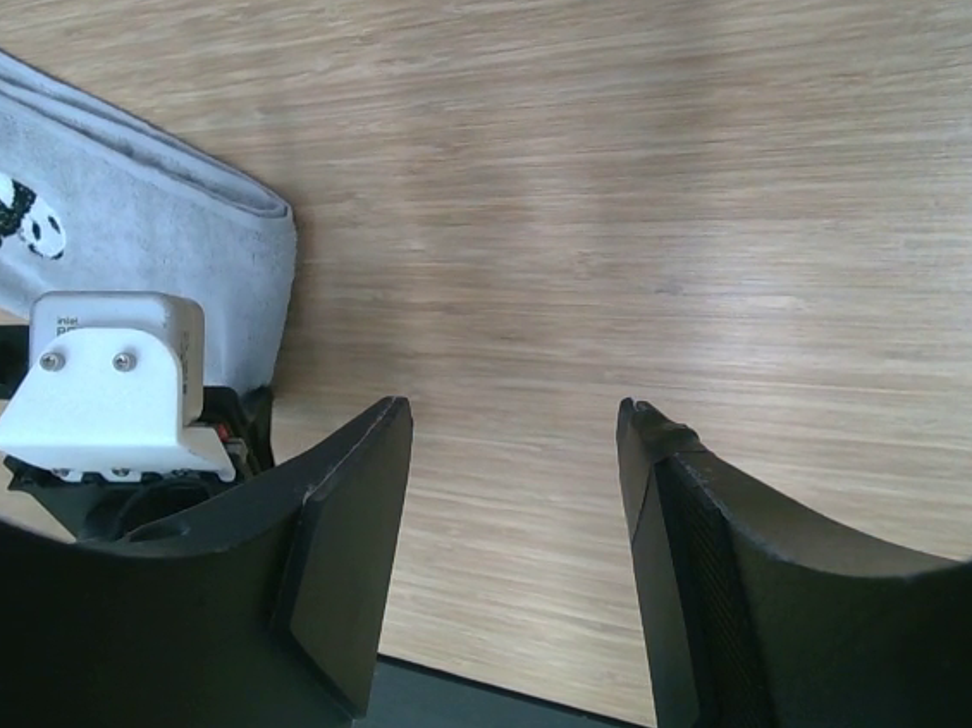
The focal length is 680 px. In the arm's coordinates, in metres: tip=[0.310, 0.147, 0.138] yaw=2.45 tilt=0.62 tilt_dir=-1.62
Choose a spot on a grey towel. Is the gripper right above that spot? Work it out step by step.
Grey towel: pixel (92, 198)
Spot straight below the gripper: (646, 266)
Offset right in the picture ≈ -0.281 m
Offset up in the picture ≈ 0.006 m
Picture right, in the arm's axes = (cos(yaw), sin(yaw)) = (cos(2.45), sin(2.45)) = (-0.770, 0.638)
Picture up, in the arm's axes = (-sin(yaw), cos(yaw)) = (-0.638, -0.770)
Move = offset right · picture right + offset up · picture up = -0.281 · (-0.770, 0.638) + 0.006 · (-0.638, -0.770) = (0.213, -0.184) m
Goal = tip + move = (0.310, 0.147) + (0.213, -0.184) = (0.523, -0.037) m
Distance to move = √(0.213² + (-0.184)²) = 0.281 m
Lined up (within 0.02 m)? 0.281 ≥ 0.02, so no
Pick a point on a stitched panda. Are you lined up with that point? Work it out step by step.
Stitched panda: pixel (7, 207)
Spot straight below the gripper: (646, 266)
Offset right in the picture ≈ -0.344 m
Offset up in the picture ≈ -0.003 m
Picture right, in the arm's axes = (cos(yaw), sin(yaw)) = (cos(2.45), sin(2.45)) = (-0.770, 0.638)
Picture up, in the arm's axes = (-sin(yaw), cos(yaw)) = (-0.638, -0.770)
Move = offset right · picture right + offset up · picture up = -0.344 · (-0.770, 0.638) + (-0.003) · (-0.638, -0.770) = (0.267, -0.217) m
Goal = tip + move = (0.310, 0.147) + (0.267, -0.217) = (0.577, -0.070) m
Distance to move = √(0.267² + (-0.217)²) = 0.344 m
Lined up (within 0.02 m)? 0.344 ≥ 0.02, so no
